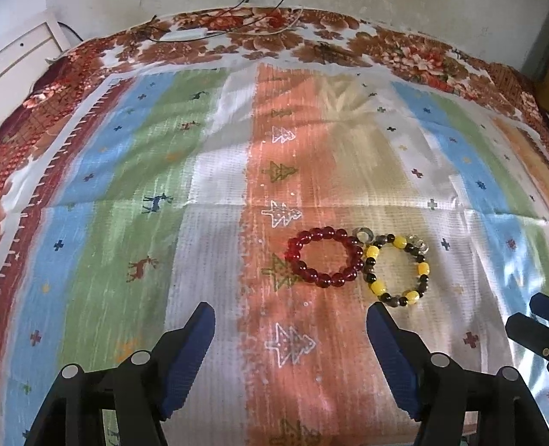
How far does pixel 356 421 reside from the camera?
0.537ft

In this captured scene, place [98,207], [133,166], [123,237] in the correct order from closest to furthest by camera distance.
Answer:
[123,237], [98,207], [133,166]

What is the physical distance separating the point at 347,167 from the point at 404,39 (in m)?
0.75

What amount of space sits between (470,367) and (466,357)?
0.01 meters

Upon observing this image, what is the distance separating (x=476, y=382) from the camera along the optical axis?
0.06 m

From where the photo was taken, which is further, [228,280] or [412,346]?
[228,280]

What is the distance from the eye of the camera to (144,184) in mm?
300

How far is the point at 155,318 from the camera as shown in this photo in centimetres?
20.7

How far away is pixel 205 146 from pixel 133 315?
9.31 inches

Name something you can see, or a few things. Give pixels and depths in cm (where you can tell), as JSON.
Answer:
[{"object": "small ring", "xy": [365, 235]}, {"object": "yellow-and-black bead bracelet", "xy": [399, 268]}, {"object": "striped patterned cloth", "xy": [155, 224], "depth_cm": 26.8}, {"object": "red bead bracelet", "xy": [324, 257]}]

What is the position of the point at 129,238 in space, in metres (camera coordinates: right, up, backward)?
(-0.157, -0.014, -0.255)

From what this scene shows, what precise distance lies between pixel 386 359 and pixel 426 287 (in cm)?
18.6

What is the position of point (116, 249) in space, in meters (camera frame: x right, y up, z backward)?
(-0.170, -0.025, -0.247)

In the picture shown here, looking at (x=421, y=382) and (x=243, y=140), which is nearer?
(x=421, y=382)

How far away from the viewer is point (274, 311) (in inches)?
8.68

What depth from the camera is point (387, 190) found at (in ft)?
1.01

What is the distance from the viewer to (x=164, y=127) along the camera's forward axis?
376 millimetres

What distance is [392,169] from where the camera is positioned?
33.5cm
